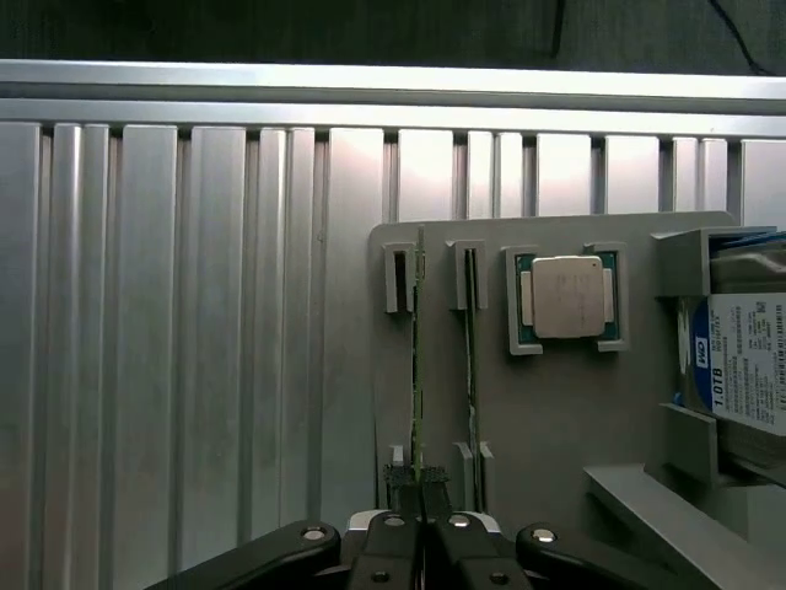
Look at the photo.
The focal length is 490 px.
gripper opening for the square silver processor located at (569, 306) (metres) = 0.037
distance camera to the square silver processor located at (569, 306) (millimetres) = 256
